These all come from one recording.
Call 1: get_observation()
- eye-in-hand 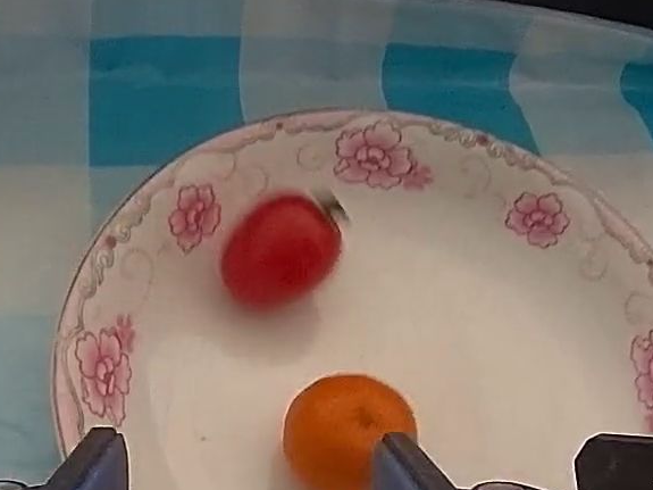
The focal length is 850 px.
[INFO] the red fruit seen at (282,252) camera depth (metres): 0.238
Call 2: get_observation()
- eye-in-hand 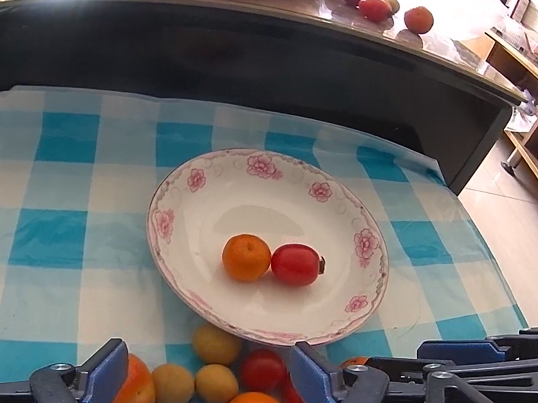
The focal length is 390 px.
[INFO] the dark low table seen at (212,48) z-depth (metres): 0.311
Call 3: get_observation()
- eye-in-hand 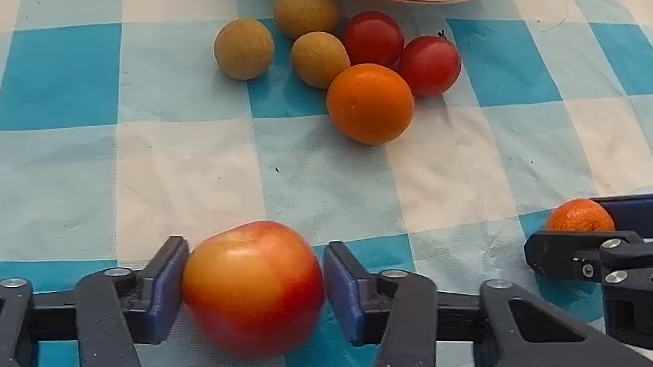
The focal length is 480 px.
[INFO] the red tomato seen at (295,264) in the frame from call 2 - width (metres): 0.036
